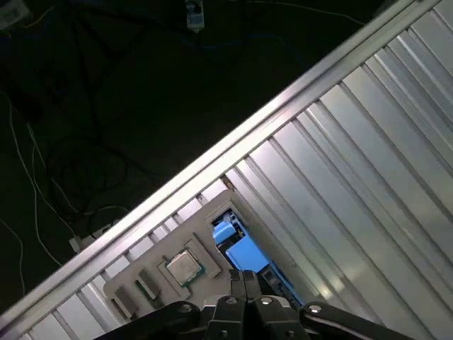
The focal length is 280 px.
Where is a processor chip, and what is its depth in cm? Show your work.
Position in the image: (185, 268)
Edge pixels: (175, 256), (193, 278)
Size in the image = √((193 − 175)² + (278 − 256)²) = 28 px
Physical size ≈ 3.5 cm
Distance = focal length × physical size / size in the image = 280 × 3.5 / 28 = 35.0 cm
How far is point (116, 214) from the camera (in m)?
1.20
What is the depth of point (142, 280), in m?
0.33
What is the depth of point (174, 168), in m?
1.20
